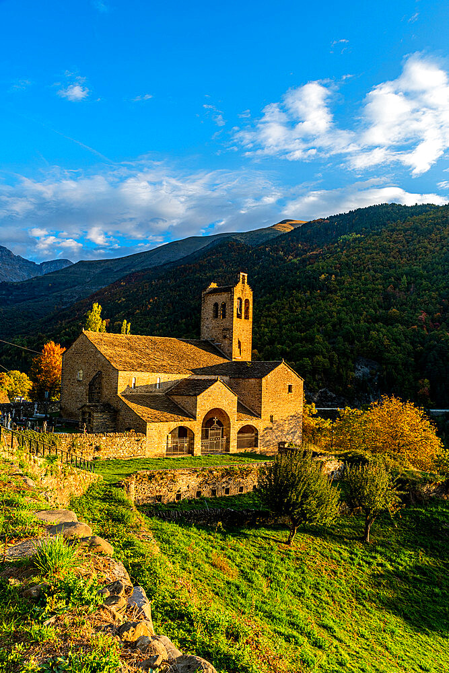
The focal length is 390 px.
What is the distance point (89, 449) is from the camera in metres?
20.0

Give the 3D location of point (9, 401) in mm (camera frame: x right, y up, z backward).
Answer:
(-23126, -6996, -41562)

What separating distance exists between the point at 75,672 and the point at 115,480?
12.5 metres

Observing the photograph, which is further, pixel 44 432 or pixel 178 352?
pixel 178 352

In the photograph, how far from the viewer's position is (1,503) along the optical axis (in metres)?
7.46

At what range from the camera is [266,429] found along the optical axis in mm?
30609

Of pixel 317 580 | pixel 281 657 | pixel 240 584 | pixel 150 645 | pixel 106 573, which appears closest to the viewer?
pixel 150 645

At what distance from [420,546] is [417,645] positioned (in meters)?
7.50

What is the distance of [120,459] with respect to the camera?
2084 cm

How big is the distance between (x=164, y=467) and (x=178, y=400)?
7.45m

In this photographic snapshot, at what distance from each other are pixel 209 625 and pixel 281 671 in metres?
1.81

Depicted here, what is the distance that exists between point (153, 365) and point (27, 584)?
23.8m

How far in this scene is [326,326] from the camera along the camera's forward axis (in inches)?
2761

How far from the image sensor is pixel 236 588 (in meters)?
11.2

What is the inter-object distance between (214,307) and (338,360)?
34.3 metres

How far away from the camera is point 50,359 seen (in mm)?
44406

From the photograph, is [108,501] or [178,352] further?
[178,352]

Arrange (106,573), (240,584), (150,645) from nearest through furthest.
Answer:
1. (150,645)
2. (106,573)
3. (240,584)

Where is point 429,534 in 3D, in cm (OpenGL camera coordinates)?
(1065, -1029, -2009)

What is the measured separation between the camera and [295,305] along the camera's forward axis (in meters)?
75.8

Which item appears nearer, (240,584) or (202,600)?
(202,600)

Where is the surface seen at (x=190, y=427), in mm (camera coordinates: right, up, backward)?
(-2223, -5905, -24984)

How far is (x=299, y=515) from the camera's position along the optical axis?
54.2ft
